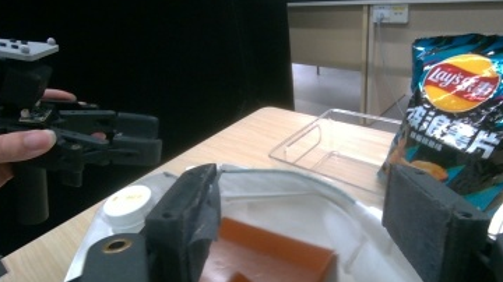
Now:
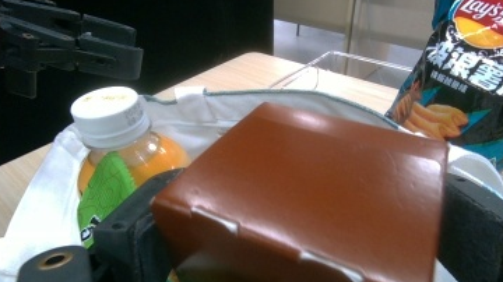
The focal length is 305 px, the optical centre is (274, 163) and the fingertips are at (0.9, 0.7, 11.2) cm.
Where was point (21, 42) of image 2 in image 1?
[71, 152]
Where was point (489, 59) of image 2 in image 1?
[458, 121]
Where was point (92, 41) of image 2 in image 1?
[122, 140]
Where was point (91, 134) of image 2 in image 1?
[117, 226]
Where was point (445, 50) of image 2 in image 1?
[419, 114]
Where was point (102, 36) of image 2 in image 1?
[131, 134]
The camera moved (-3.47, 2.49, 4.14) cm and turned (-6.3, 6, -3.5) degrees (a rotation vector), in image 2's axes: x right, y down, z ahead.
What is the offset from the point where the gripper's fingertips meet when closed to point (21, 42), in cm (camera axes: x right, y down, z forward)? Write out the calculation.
Same point in image 1: (71, 152)
Lens distortion: small
Without the rotation = (71, 152) rotated by (6.3, -6, 3.5) degrees = (20, 101)
Shift in y = 101 - 42 = 59 px
Pixels from centre = 101 - 163 = -62 px
Depth = (focal length * move down - pixels from centre * move ahead) / shift = (305 * 2.49 - (-62) * 4.14) / 59 = (759.45 - (-256.68)) / 59 = 1016.13 / 59 = 17.2 cm
Right of the camera: about -14.4 cm
Down from the camera: about -7.0 cm
Offset = (right, down, depth) - fingertips = (-14.4, -7.0, 17.2) - (0.9, 0.7, 11.2) = (-15.3, -7.7, 6.0) cm
Between the fingers? no
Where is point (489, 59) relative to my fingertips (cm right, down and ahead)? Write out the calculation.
Same point in image 1: (458, 121)
Lens distortion: small
Without the rotation = (458, 121) rotated by (6.3, -6, 3.5) degrees = (423, 100)
Shift in x = 423 - 489 = -66 px
Pixels from centre = 423 - 274 = 149 px
Depth = (focal length * move right - pixels from centre * move ahead) / shift = (305 * (-3.47) - 149 * 4.14) / (-66) = (-1058.35 - 616.86) / (-66) = -1675.21 / (-66) = 25.4 cm
Right of the camera: about 18.1 cm
Down from the camera: about -8.9 cm
Offset = (right, down, depth) - fingertips = (18.1, -8.9, 25.4) - (0.9, 0.7, 11.2) = (17.2, -9.6, 14.2) cm
Between the fingers? no
